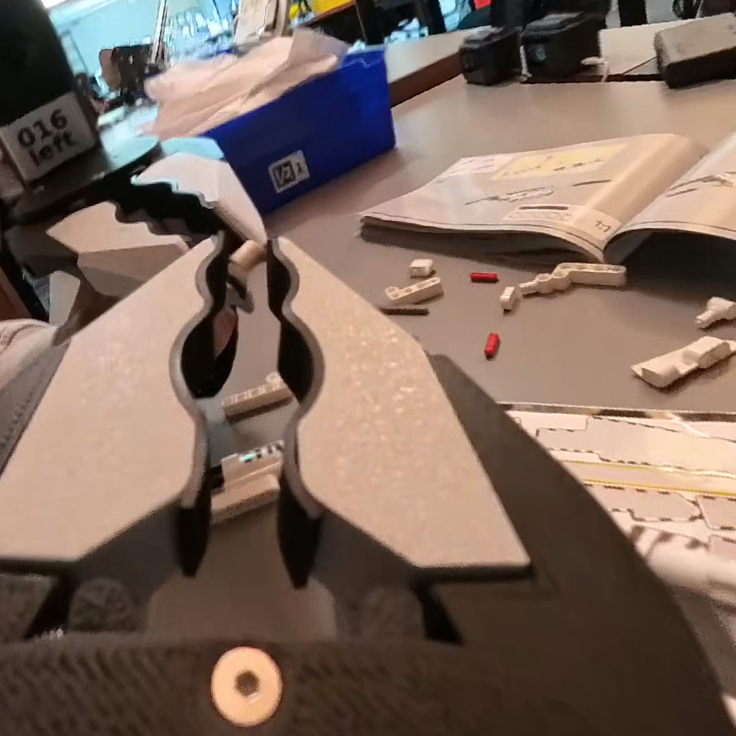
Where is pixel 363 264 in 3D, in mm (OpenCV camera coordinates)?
(-8, -78, 412)

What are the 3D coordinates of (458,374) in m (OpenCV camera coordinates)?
(0.013, 0.000, 0.096)

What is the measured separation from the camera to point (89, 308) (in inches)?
9.58

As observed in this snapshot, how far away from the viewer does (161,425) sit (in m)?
0.08

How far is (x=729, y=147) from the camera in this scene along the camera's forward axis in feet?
1.10

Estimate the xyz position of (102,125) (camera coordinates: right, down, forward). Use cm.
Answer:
(-97.4, -89.7, 184.6)

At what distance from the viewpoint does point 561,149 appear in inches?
17.04

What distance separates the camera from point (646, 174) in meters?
0.36

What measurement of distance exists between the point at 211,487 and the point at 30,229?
140 mm

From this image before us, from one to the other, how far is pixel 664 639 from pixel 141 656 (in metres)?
0.05

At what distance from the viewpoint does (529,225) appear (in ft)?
1.14

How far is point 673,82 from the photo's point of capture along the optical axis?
513 millimetres

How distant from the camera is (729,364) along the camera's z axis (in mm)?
258

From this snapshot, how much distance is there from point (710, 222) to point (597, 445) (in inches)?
4.86

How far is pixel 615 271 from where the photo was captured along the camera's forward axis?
311mm
